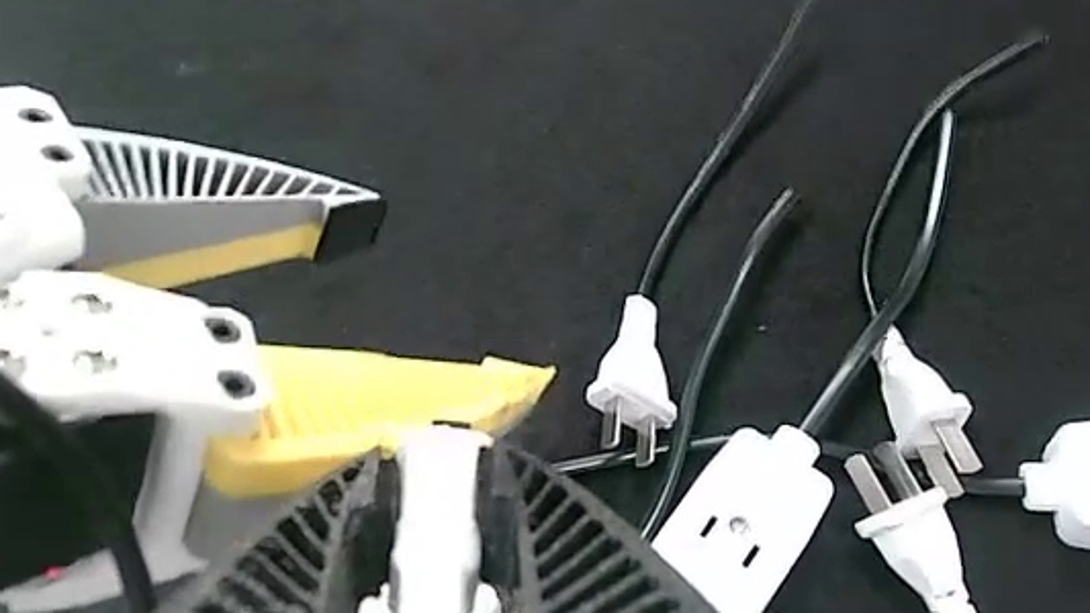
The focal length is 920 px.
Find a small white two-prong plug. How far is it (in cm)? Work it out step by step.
Location: (929, 413)
Edges: (880, 373), (979, 469)
Span in pixels = sqrt((979 - 880)^2 + (469 - 373)^2) = 138 px
Real span ≈ 3.5 cm
Depth = focal length * real span / span in pixels = 920 * 3.5 / 138 = 23.3 cm
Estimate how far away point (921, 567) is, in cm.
23.0
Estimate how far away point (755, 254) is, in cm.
27.8
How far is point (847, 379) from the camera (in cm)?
25.6
